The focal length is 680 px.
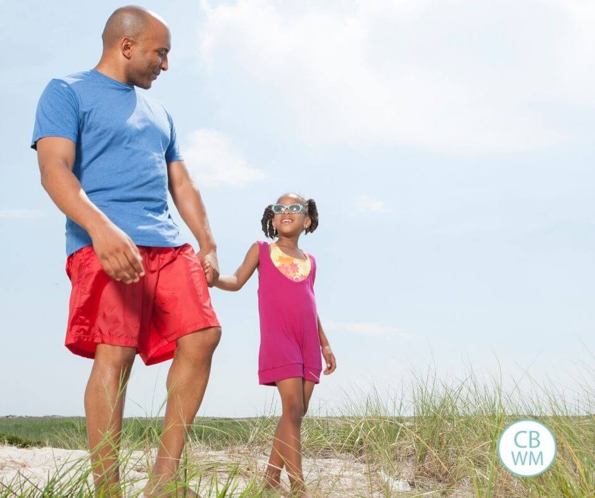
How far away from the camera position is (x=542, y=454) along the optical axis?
306 centimetres

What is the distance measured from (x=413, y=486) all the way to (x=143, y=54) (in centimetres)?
335

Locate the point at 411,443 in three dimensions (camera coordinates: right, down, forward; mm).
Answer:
(867, 1490, 5195)

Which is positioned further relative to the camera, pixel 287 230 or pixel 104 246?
pixel 287 230

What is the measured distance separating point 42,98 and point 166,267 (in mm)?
928

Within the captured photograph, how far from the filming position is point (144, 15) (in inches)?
126

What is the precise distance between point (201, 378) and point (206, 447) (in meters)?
2.77

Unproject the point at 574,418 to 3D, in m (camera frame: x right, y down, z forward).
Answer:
(2.05, 1.25, 5.04)

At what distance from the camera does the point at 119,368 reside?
291cm

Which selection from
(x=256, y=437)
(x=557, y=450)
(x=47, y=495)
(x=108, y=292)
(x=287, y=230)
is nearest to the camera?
(x=47, y=495)

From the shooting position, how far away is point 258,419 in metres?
6.21

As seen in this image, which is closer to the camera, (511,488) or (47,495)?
(47,495)

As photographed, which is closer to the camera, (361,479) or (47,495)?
(47,495)

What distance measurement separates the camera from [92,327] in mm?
2902

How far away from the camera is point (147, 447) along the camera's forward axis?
10.5ft

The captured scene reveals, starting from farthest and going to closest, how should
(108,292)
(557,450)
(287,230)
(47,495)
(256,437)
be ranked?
(256,437) > (287,230) > (557,450) > (108,292) > (47,495)

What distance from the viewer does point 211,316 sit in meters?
3.12

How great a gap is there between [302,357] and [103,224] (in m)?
1.81

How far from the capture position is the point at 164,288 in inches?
121

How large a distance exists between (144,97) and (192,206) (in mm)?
588

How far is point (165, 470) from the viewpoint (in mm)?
2908

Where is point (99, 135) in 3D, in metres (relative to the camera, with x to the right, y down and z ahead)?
(-0.89, -0.51, 3.08)

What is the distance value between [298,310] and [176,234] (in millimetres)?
1249
